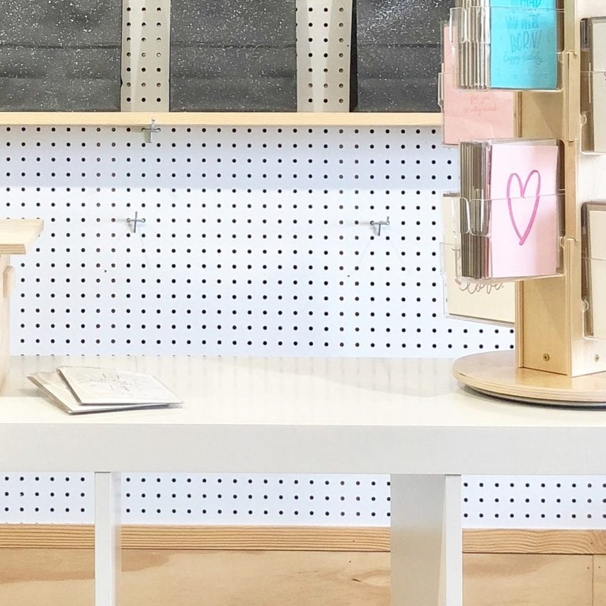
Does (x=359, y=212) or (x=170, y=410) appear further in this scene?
(x=359, y=212)

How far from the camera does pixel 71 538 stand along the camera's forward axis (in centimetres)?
257

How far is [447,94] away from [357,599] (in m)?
1.29

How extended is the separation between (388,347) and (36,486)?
789mm

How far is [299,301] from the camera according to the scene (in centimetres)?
261

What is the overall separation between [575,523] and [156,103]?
123 centimetres

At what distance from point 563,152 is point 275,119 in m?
0.92

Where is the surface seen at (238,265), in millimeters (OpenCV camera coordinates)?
(-136, -80, 2590)

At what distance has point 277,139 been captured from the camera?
257 centimetres

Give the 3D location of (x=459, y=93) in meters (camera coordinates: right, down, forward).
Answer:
(0.22, -0.29, 1.72)

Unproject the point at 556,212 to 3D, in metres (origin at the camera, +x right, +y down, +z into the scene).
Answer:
(0.31, -0.11, 1.56)

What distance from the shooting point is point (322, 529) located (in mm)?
2624

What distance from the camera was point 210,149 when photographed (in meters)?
2.56

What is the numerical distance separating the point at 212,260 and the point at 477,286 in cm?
101

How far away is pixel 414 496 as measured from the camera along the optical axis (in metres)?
1.60

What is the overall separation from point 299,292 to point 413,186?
0.32m

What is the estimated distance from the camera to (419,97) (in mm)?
2436

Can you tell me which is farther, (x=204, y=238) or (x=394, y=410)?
(x=204, y=238)

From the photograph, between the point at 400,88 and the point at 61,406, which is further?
the point at 400,88

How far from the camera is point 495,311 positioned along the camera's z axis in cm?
166

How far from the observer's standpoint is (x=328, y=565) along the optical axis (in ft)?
8.62
